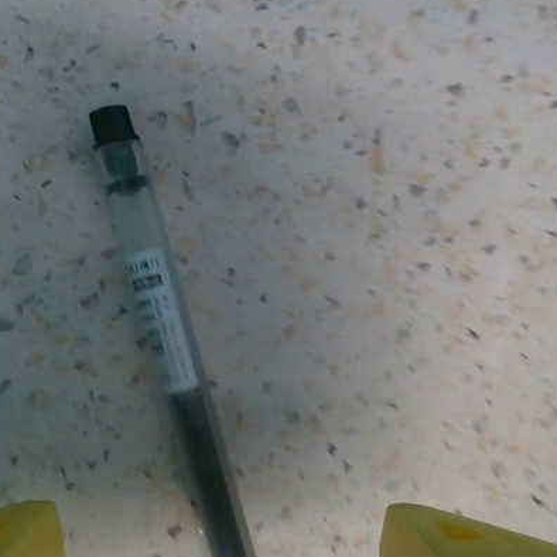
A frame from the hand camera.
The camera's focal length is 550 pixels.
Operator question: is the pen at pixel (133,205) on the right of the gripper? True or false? False
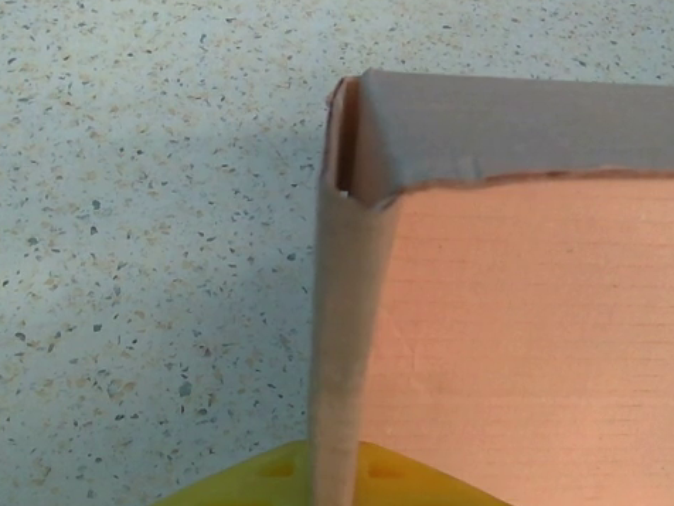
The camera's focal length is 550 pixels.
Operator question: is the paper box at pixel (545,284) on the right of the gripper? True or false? True
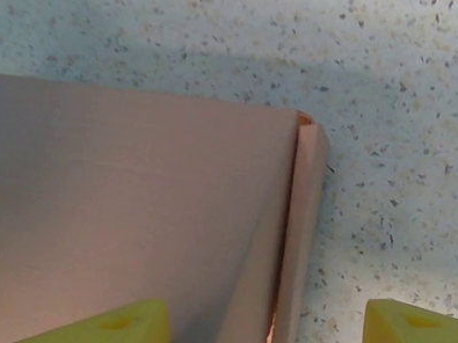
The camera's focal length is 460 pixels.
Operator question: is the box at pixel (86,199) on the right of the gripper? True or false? False
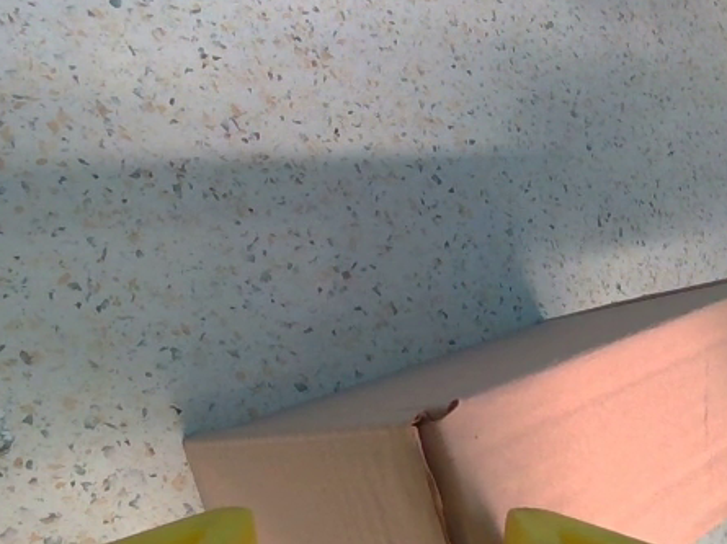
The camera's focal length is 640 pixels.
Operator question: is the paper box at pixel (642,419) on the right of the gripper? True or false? True
